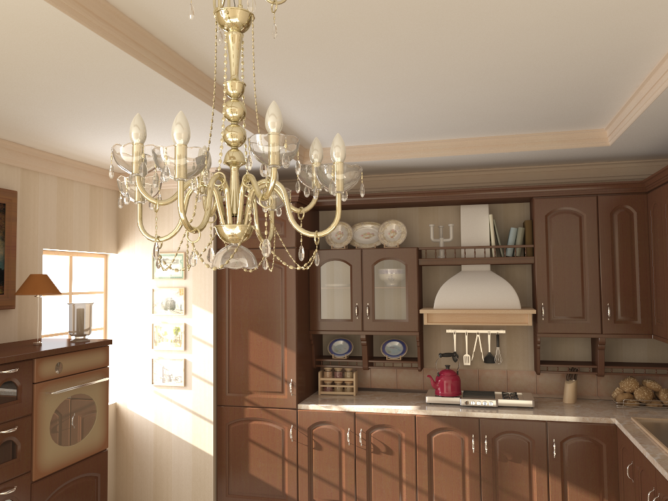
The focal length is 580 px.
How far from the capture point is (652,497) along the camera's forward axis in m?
2.79

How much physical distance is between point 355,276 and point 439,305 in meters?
0.64

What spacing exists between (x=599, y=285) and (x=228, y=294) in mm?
2538

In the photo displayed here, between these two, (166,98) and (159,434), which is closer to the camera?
(166,98)

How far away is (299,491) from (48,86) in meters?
2.95

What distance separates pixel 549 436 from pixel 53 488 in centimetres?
284

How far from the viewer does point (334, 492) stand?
3891 millimetres

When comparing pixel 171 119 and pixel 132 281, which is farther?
pixel 132 281

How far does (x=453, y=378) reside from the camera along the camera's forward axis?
3.91m

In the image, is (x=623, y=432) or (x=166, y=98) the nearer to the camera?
(x=166, y=98)

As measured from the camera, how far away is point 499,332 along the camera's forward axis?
4.22 metres

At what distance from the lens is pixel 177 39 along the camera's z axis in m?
2.19

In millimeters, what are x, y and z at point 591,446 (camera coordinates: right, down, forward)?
(1562, 1190, 3511)

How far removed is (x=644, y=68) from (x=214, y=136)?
7.10 feet

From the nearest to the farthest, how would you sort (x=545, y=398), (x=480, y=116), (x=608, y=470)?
(x=480, y=116) → (x=608, y=470) → (x=545, y=398)

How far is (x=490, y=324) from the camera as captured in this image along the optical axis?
3.86 m

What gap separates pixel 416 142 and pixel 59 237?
94.9 inches

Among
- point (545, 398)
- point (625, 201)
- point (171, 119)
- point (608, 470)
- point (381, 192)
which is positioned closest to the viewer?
point (171, 119)

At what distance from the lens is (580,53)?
2370 millimetres

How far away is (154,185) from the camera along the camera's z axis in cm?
104

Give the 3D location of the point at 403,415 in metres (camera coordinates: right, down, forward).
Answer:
(0.46, 1.08, 3.80)

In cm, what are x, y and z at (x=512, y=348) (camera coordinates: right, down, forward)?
(130, 72, 422)

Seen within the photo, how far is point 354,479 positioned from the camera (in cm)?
386
